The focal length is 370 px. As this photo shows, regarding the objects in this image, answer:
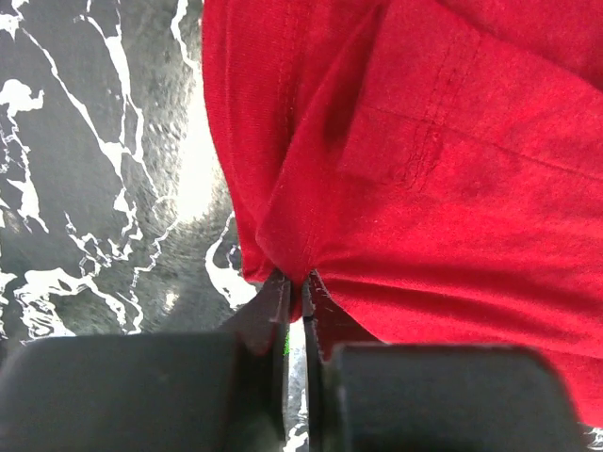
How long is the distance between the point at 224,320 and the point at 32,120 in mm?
104

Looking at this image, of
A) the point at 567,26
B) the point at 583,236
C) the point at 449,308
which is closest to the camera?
the point at 567,26

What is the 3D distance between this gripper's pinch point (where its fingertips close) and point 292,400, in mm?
83

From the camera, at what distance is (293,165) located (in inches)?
4.74

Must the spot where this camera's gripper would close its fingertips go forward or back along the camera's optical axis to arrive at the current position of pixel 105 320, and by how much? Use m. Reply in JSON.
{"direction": "forward", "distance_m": 0.020}

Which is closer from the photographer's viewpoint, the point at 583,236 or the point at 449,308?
the point at 583,236

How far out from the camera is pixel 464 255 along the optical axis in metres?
0.14

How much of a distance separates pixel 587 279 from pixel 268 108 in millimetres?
138

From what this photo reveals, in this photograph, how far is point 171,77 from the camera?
119 millimetres

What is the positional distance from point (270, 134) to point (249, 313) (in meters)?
0.06

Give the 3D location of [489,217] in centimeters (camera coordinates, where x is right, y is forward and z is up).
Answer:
(6.6, 12.9, 0.4)

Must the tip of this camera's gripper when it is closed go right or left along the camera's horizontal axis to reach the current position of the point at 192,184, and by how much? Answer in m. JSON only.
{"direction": "left", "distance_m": 0.039}

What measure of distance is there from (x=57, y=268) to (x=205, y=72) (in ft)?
0.36

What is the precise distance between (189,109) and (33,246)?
0.301 feet

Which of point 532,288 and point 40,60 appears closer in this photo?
point 40,60

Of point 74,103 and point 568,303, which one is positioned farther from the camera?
point 568,303

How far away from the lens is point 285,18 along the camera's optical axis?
10.7 cm

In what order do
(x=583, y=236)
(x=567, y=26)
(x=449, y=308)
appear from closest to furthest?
(x=567, y=26) → (x=583, y=236) → (x=449, y=308)

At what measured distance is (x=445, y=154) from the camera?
0.367 ft

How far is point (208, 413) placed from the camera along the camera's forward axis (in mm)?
47

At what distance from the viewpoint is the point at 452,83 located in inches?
4.07

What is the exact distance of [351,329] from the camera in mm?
85

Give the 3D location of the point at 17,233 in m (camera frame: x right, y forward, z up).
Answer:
(-0.116, 0.148, -0.001)

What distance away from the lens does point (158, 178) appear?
0.446 feet

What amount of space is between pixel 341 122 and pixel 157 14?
0.07 m

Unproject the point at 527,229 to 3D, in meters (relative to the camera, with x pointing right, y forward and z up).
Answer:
(0.080, 0.130, 0.000)

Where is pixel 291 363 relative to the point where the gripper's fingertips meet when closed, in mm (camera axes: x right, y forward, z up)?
(-4, 30, -47)
